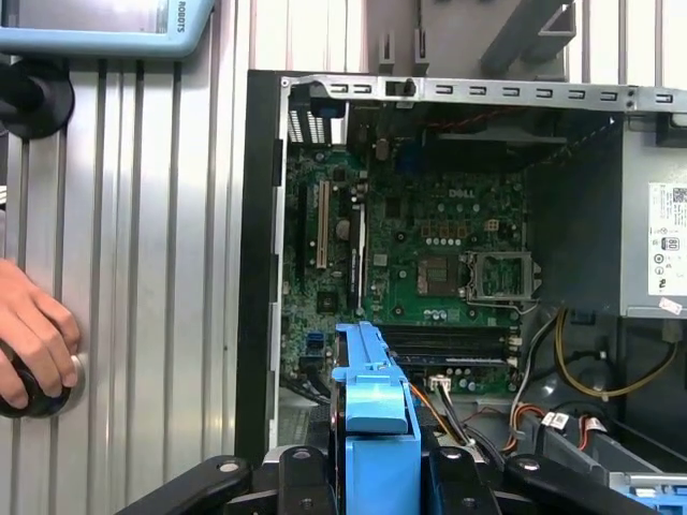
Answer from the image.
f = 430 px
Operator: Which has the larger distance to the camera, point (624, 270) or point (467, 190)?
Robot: Point (467, 190)
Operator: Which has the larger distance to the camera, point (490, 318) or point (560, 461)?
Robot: Point (490, 318)
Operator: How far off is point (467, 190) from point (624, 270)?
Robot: Around 17.4 cm
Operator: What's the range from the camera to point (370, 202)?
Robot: Around 43.0 cm
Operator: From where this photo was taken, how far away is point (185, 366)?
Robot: Around 44.3 cm
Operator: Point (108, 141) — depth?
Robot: Around 44.9 cm
